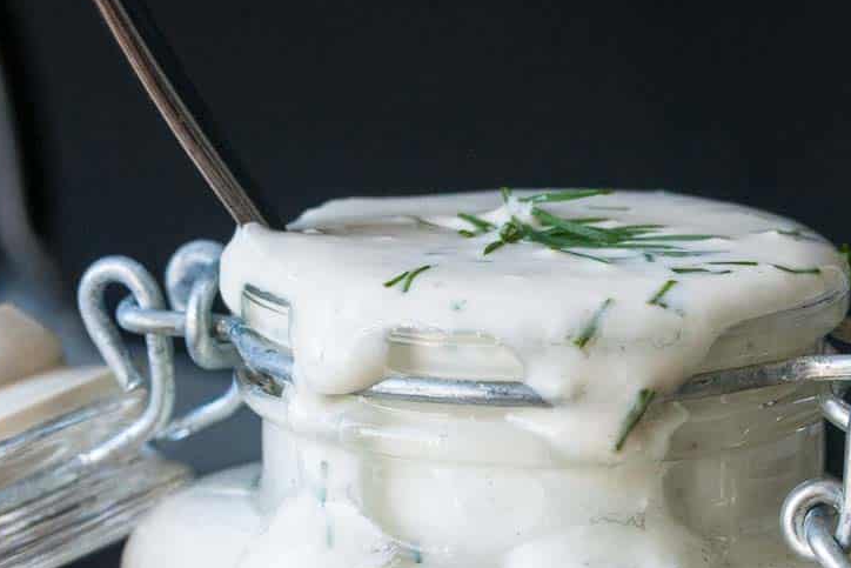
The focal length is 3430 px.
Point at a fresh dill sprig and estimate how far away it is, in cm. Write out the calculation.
Location: (573, 226)
Edge pixels: (458, 213), (710, 239)
Span in pixels = √((710 - 458)² + (239 - 213)²) = 253 px
True span ≈ 2.0 cm
Distance = focal length · true span / span in pixels = 3430 · 2.0 / 253 = 27.1 cm
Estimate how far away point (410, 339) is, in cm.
25.9
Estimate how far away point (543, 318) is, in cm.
25.6
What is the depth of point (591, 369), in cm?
25.6
